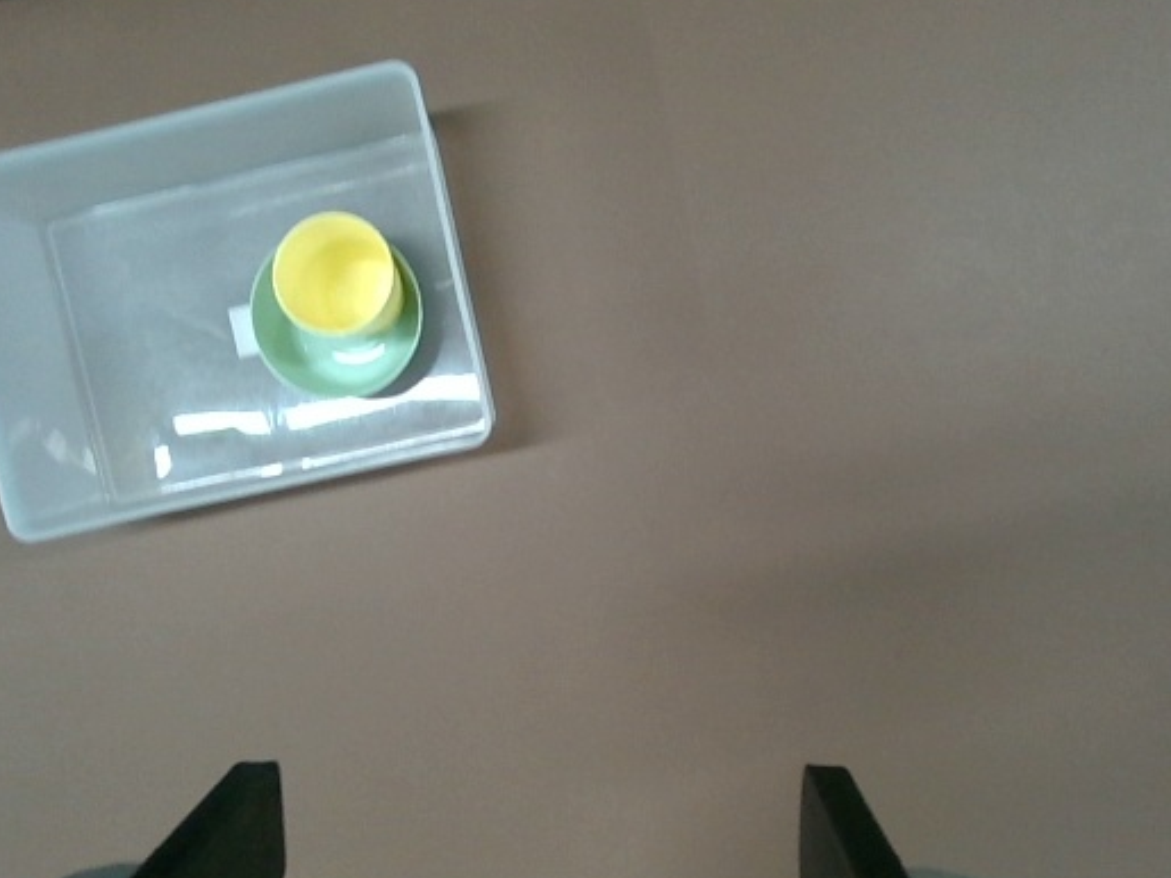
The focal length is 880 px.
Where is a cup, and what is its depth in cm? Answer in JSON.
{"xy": [335, 276], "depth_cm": 55.8}
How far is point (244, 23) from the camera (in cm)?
63.0
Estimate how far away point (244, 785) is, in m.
0.137
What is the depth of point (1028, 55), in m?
0.624
